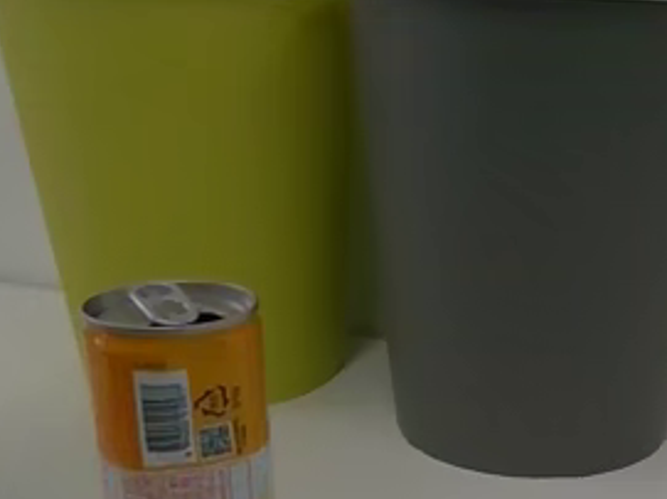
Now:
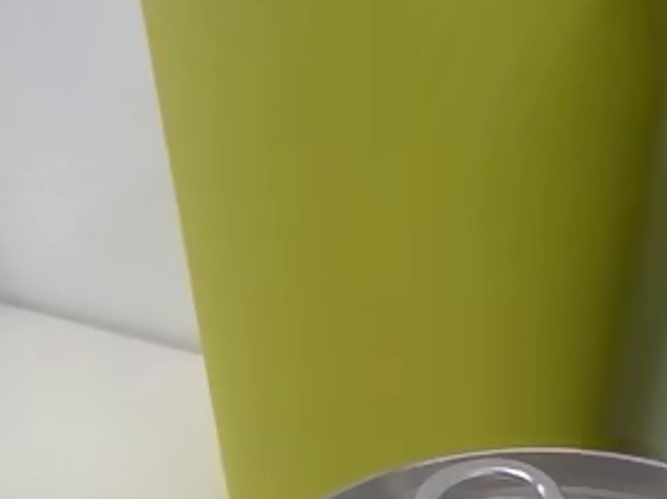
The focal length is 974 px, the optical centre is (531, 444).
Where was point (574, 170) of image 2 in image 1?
[295, 129]
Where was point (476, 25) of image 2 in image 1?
[223, 45]
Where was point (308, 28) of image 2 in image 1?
[119, 48]
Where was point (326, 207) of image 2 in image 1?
[139, 157]
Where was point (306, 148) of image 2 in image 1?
[123, 121]
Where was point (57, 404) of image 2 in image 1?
out of view
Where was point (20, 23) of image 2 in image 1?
out of view
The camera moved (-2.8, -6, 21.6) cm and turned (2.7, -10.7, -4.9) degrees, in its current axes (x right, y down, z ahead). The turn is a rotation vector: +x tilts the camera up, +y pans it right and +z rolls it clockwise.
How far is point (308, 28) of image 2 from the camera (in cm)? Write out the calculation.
In image 1: (119, 48)
Lens distortion: too large to triangulate
Depth ≈ 27.4 cm
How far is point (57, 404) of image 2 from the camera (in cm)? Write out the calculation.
In image 1: out of view, so can't triangulate
Depth ≈ 53.1 cm
